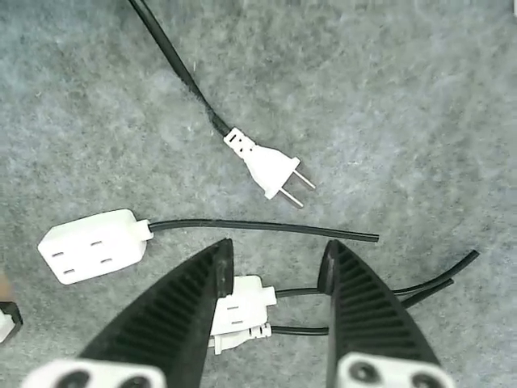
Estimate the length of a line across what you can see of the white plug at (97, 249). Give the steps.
Actual size: about 3.3 cm
Edge pixels: (88, 217), (104, 273)
Apparent size = sqrt((104 - 88)^2 + (273 - 217)^2) = 58 px
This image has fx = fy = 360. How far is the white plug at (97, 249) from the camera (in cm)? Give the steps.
Depth = focal length * actual size / apparent size = 360 * 3.3 / 58 = 20.5 cm
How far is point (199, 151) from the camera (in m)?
0.192
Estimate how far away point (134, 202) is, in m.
0.205
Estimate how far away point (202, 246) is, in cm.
21.8
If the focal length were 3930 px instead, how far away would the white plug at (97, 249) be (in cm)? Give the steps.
Depth = focal length * actual size / apparent size = 3930 * 3.3 / 58 = 223.6 cm
